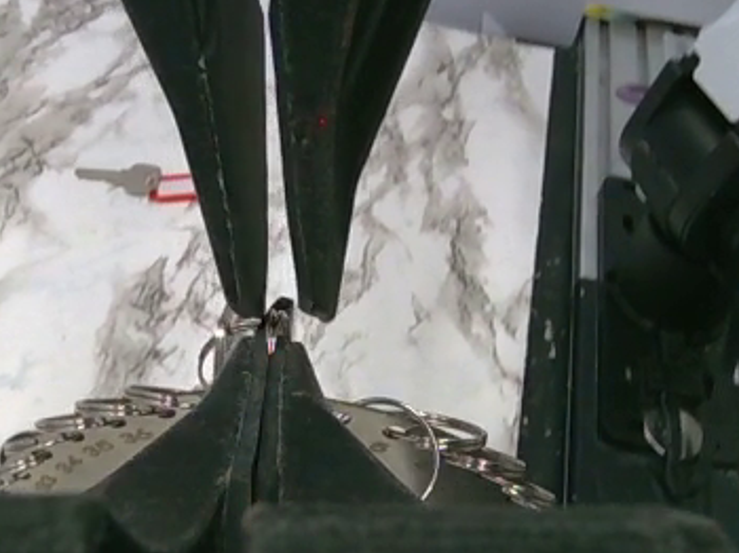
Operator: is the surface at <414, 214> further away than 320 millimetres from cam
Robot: Yes
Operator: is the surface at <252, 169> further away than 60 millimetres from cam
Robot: Yes
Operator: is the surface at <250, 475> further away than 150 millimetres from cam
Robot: No
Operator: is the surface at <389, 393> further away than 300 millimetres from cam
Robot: Yes
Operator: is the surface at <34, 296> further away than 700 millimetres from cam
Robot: No
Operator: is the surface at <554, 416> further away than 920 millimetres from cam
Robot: No
